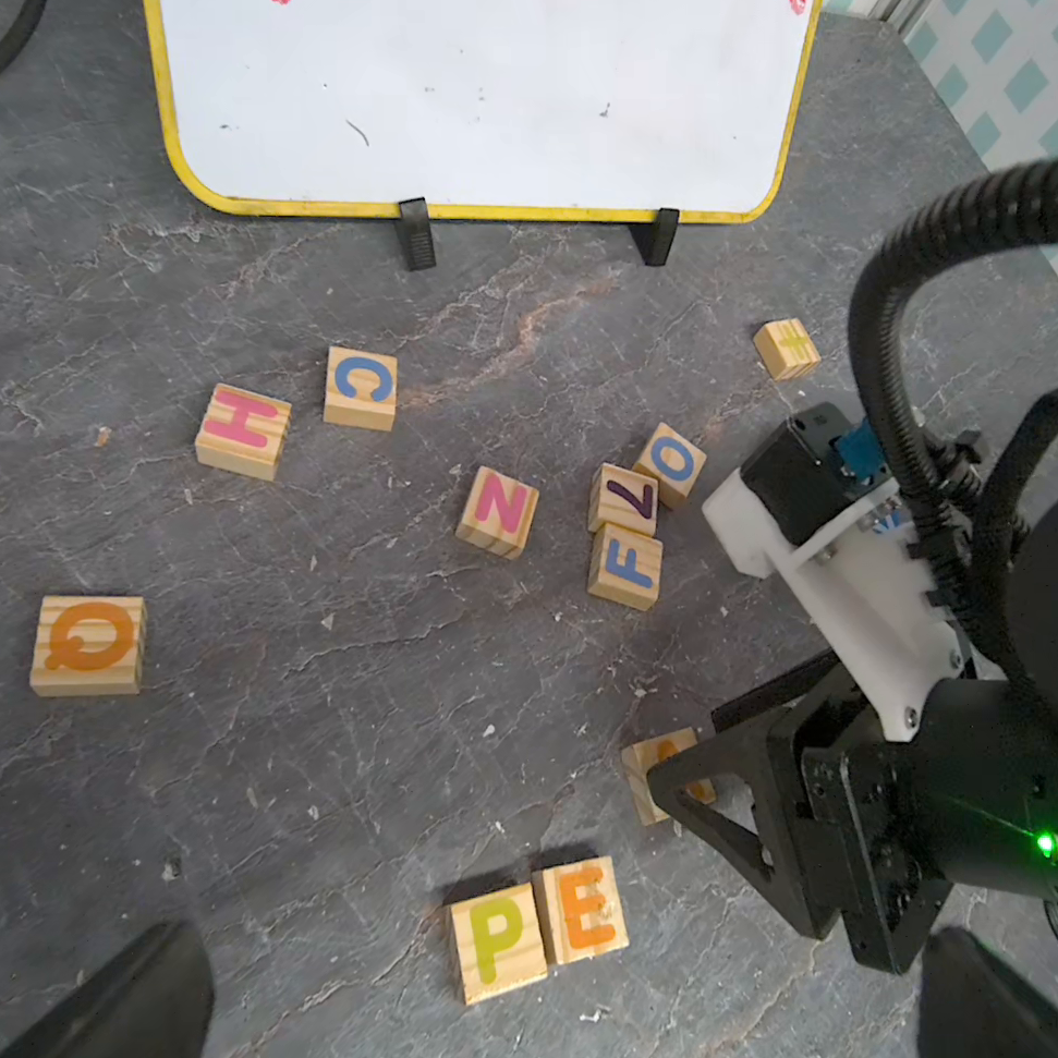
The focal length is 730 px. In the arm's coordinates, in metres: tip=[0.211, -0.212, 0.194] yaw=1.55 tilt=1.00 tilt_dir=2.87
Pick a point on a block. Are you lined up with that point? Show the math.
Block: at (642, 767)
Spot straight below the gripper: (363, 966)
Offset right in the picture ≈ 0.108 m
Offset up in the picture ≈ 0.069 m
Picture right, in the arm's axes = (cos(yaw), sin(yaw)) = (cos(1.55), sin(1.55)) = (0.021, 1.000)
Picture up, in the arm's axes = (-sin(yaw), cos(yaw)) = (-1.000, 0.021)
Move = offset right · picture right + offset up · picture up = 0.108 · (0.021, 1.000) + 0.069 · (-1.000, 0.021) = (-0.067, 0.109) m
Goal = tip + move = (0.211, -0.212) + (-0.067, 0.109) = (0.144, -0.103) m
Distance to move = √((-0.067)² + 0.109²) = 0.128 m
Lined up (within 0.02 m)? 0.128 ≥ 0.02, so no
